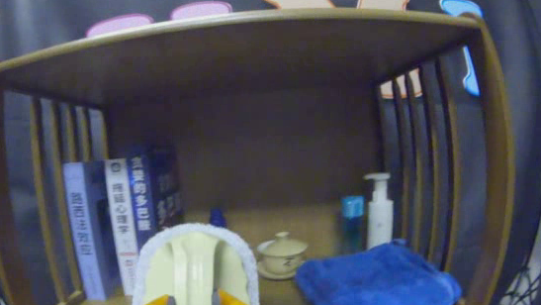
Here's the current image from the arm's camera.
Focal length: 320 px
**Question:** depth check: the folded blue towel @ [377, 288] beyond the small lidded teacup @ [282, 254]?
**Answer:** No.

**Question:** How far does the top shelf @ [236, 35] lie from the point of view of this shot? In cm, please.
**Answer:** 28.4 centimeters.

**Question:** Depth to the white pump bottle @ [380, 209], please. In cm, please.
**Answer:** 51.7 centimeters.

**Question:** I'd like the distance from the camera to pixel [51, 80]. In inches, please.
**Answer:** 12.6 inches.

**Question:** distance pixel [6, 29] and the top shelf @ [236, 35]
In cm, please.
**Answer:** 65.4 centimeters.

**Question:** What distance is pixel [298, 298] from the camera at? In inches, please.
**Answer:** 16.8 inches.

